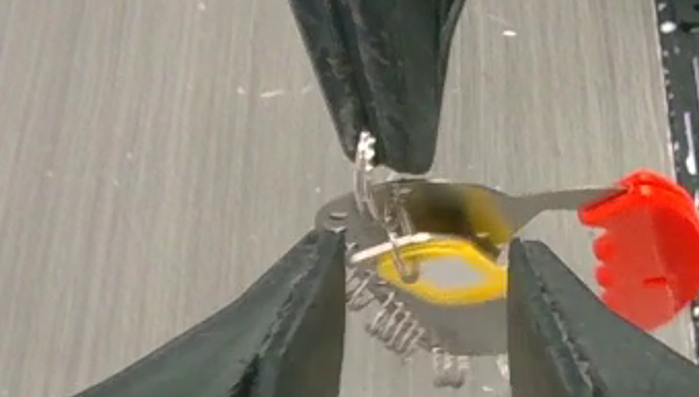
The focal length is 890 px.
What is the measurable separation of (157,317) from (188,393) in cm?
52.5

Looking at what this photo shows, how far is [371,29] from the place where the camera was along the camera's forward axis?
0.146 meters

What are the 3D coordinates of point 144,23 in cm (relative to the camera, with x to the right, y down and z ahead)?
(-15.5, -13.5, 69.3)

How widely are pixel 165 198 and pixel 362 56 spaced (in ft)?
1.619

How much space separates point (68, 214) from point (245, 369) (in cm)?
58.8

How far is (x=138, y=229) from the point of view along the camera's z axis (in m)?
0.625

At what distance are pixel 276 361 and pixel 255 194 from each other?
0.511m

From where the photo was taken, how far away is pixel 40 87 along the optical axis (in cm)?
70.4

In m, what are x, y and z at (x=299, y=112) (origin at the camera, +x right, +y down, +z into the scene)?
(-0.033, -0.060, 0.617)

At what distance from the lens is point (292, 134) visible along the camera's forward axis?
0.612 meters

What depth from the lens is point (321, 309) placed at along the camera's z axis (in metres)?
0.130

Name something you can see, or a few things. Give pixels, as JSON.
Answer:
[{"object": "yellow-headed key", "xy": [463, 272]}, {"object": "keyring", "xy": [364, 184]}, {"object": "red-headed key", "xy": [642, 247]}]

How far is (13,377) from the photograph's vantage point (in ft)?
2.010

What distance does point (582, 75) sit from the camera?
21.92 inches

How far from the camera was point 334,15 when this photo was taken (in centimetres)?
14.8
